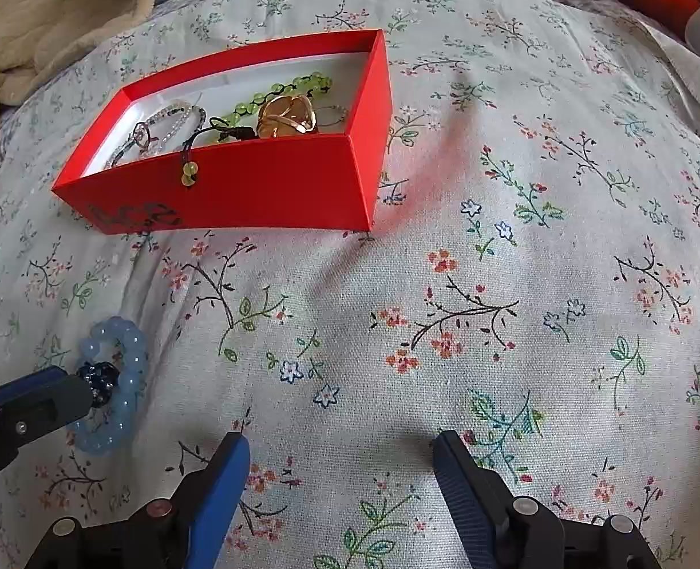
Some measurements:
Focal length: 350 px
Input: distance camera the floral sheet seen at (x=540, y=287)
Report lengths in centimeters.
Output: 13.8
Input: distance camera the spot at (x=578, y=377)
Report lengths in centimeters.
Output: 11.6
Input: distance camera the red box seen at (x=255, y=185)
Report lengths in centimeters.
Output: 13.8
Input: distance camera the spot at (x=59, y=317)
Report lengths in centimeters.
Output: 17.1
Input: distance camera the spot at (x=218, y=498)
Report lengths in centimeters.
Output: 7.7
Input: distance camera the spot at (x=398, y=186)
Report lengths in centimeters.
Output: 17.1
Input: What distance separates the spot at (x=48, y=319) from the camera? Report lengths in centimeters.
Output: 17.2
